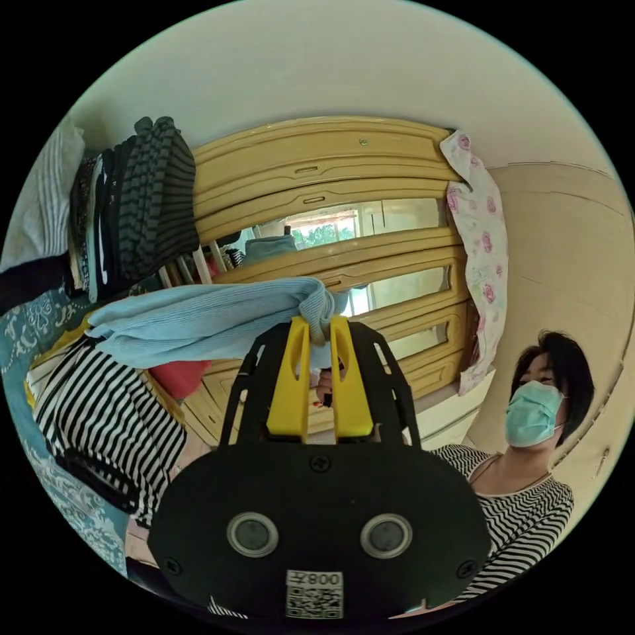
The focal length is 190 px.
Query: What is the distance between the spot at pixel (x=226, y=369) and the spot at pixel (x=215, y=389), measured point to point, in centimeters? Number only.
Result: 26.8
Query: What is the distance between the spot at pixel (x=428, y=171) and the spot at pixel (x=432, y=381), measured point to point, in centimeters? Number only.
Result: 165.3
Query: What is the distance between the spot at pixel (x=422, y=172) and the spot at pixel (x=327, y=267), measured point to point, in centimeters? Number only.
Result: 79.0
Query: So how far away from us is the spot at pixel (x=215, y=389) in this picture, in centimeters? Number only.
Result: 127.4
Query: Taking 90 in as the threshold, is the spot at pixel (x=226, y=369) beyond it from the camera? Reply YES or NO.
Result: NO.
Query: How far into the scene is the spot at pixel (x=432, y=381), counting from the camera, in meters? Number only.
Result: 1.480
